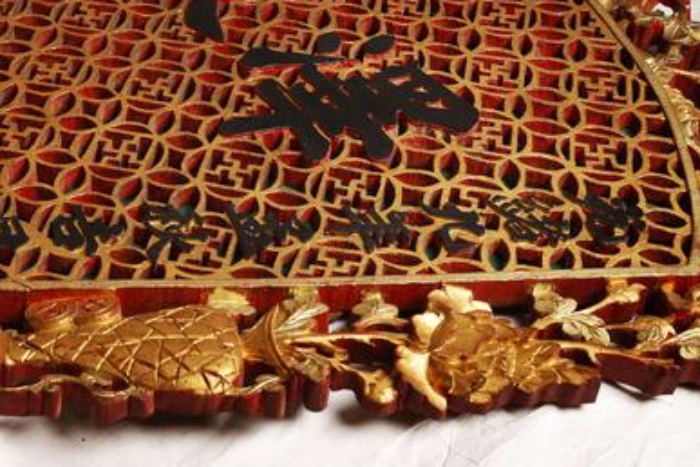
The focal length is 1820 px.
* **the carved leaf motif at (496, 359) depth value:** 1.2 meters
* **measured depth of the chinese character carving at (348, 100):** 1.5 meters
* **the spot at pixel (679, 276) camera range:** 1.3 meters
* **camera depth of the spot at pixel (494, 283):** 1.3 meters
